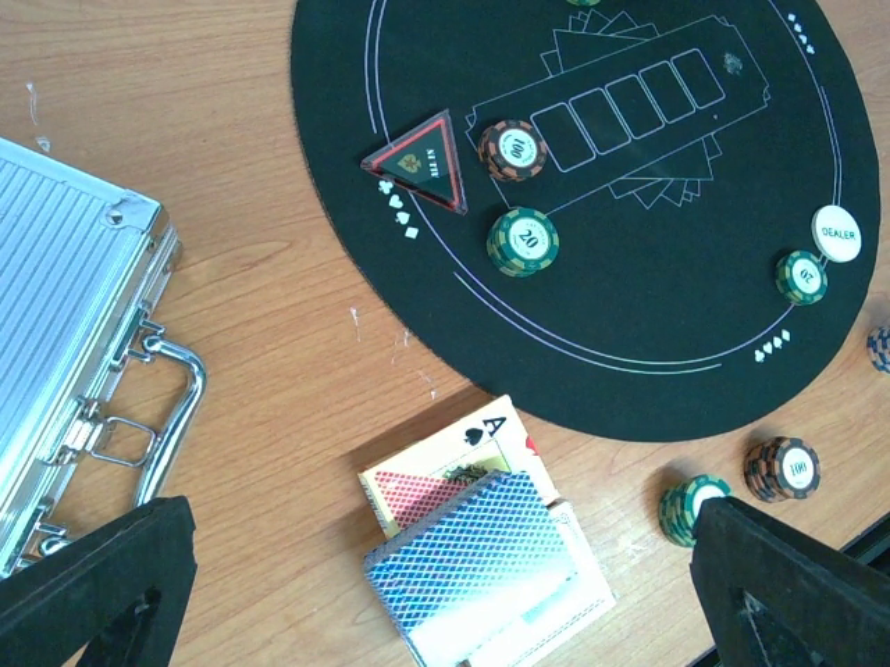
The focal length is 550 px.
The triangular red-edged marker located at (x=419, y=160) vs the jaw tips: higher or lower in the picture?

Higher.

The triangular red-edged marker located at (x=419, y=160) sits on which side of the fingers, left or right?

Left.

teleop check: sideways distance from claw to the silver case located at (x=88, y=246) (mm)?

Left 146 mm.

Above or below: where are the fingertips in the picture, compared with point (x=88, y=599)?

Above.

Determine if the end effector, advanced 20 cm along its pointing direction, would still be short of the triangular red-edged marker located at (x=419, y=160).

Yep.

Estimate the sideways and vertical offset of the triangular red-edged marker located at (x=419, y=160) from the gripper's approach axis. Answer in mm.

Left 15 mm, then up 29 mm.

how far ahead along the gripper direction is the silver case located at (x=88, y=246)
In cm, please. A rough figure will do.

14 cm.

